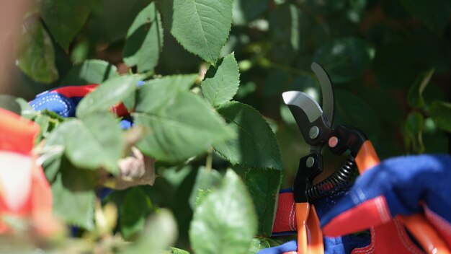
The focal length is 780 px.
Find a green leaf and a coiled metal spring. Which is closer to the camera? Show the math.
Green leaf: pixel (176, 124), depth ≈ 52.4 cm
Coiled metal spring: pixel (334, 181), depth ≈ 59.2 cm
Depths: 52.4 < 59.2
Closer: green leaf
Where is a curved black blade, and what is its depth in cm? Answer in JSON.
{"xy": [326, 92], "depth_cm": 62.5}
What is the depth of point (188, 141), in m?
0.52
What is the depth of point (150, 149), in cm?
53.8
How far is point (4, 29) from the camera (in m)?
0.72
